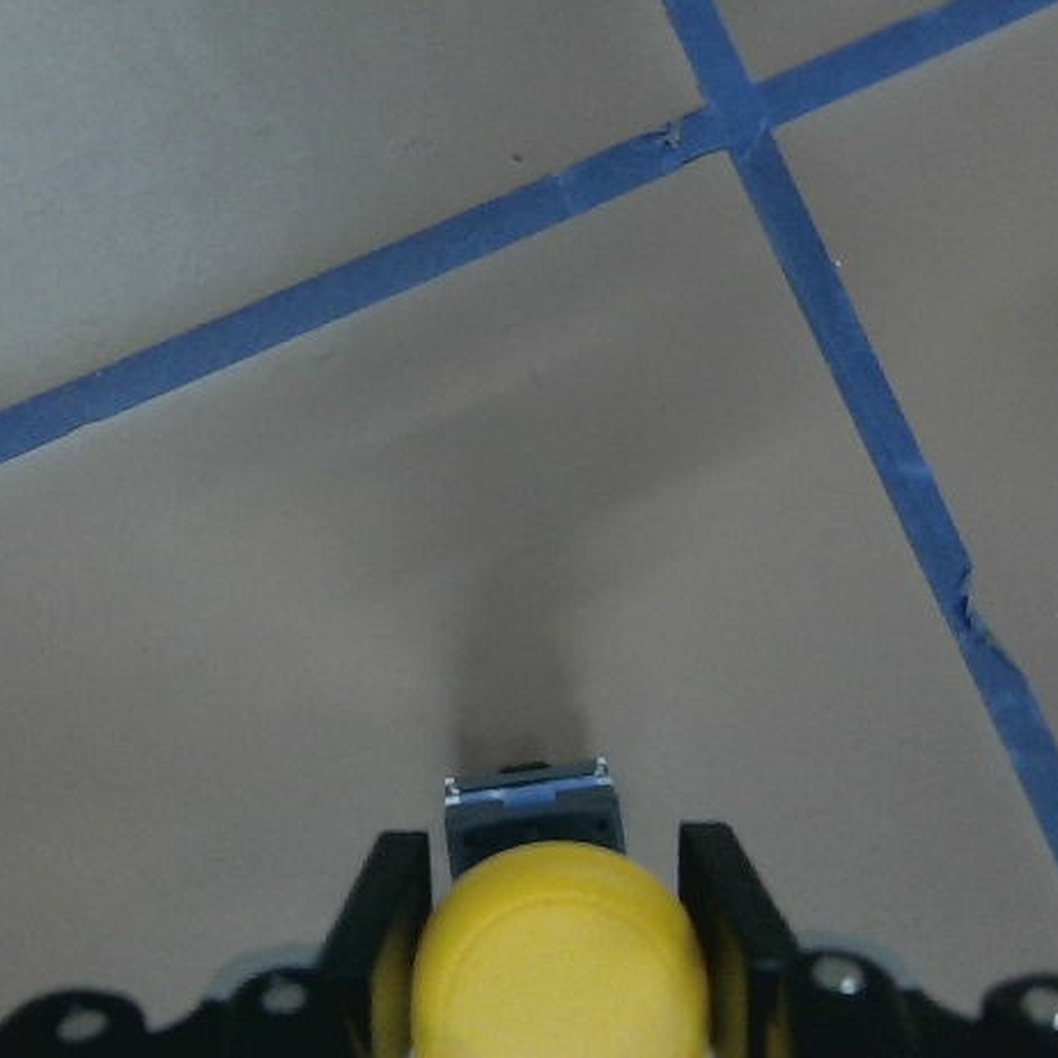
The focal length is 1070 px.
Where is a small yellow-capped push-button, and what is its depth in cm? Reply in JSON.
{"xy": [558, 948], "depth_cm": 14.0}
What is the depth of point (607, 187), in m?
0.222
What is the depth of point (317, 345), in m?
0.222
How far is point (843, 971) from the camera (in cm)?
11.3
